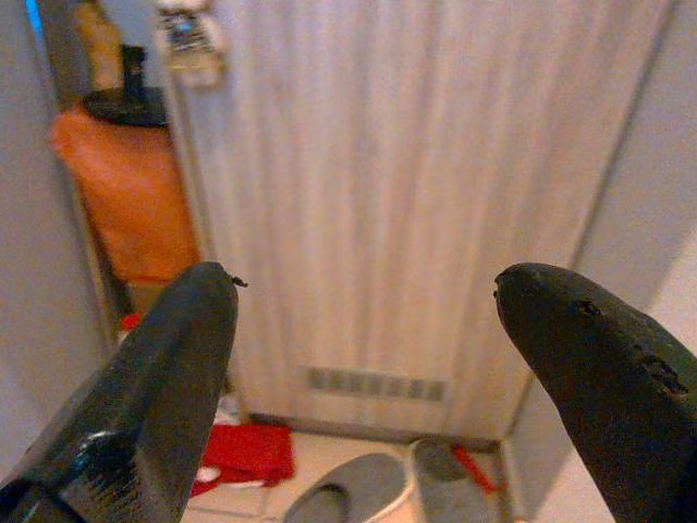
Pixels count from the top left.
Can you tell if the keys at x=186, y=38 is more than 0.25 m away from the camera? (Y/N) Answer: Y
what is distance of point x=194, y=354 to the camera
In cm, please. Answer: 7.3 cm
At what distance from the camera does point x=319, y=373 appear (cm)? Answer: 78.1 cm
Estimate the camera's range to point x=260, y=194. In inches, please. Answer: 23.1 in
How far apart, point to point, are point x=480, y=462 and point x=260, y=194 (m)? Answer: 0.660 m
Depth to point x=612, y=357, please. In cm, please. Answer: 6.9 cm
